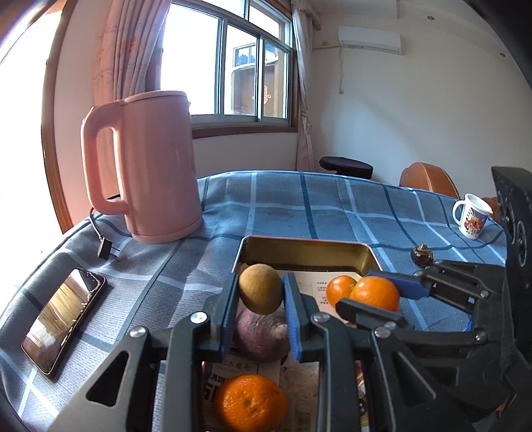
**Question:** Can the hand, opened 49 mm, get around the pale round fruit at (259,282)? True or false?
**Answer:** true

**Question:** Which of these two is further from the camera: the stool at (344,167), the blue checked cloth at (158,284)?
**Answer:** The stool, by depth.

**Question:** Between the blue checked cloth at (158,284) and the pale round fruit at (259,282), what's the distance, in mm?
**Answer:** It's about 157 mm.

